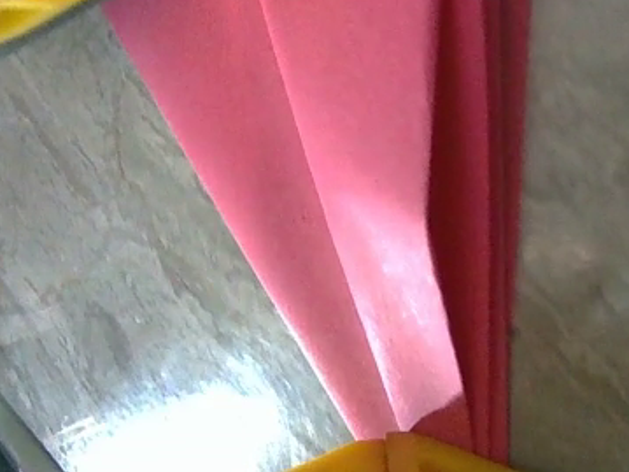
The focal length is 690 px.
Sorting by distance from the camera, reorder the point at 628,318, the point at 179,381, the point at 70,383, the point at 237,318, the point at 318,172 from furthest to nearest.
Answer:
1. the point at 70,383
2. the point at 179,381
3. the point at 237,318
4. the point at 318,172
5. the point at 628,318

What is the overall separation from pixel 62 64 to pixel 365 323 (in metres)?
0.094

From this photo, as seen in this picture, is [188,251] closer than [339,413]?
No

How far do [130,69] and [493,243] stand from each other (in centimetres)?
8.0

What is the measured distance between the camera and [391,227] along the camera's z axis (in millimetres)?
80

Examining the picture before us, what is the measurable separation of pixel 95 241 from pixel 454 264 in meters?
0.107

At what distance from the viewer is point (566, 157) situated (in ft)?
0.204

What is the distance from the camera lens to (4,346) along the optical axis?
0.261 metres

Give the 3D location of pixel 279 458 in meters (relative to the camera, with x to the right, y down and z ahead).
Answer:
(-0.006, 0.039, 0.123)

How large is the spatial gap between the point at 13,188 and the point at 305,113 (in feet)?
0.455

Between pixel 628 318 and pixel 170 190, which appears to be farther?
pixel 170 190

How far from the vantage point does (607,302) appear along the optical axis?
6.3 centimetres

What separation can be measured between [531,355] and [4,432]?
28.1 centimetres

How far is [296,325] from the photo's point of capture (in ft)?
0.341

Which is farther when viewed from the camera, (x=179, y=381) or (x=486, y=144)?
(x=179, y=381)

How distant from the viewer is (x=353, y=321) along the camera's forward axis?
9.4 centimetres

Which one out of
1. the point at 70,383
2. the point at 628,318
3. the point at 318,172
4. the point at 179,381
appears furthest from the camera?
the point at 70,383

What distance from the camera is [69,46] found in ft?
0.466

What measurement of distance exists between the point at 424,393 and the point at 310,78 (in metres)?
0.042

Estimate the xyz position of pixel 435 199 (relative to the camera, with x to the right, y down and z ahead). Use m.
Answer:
(0.013, -0.004, 0.074)

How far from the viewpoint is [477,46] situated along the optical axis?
0.211ft

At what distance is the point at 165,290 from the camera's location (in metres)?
0.139

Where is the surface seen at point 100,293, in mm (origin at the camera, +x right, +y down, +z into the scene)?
(-50, 14, 168)
